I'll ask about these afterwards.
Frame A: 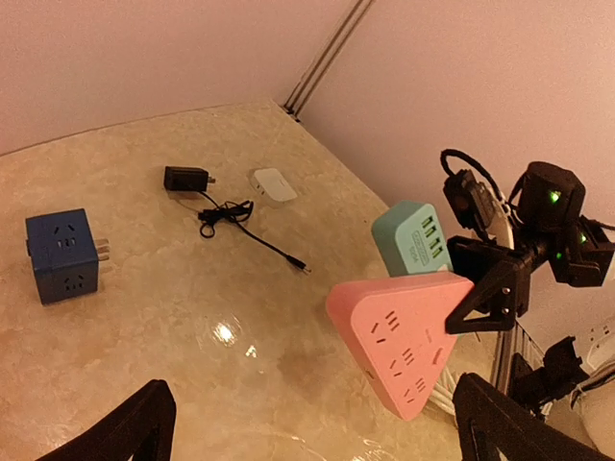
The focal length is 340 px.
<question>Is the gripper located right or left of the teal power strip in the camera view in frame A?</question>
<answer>Left.</answer>
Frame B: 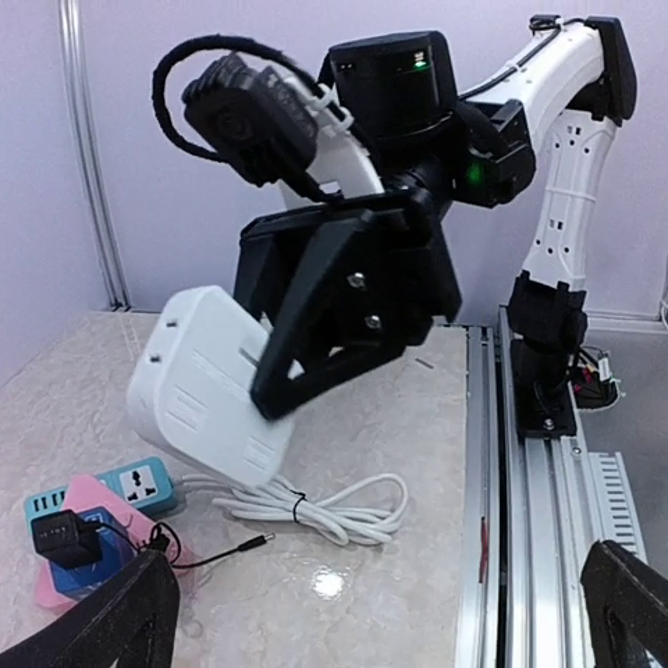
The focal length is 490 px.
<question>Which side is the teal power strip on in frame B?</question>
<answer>Left.</answer>
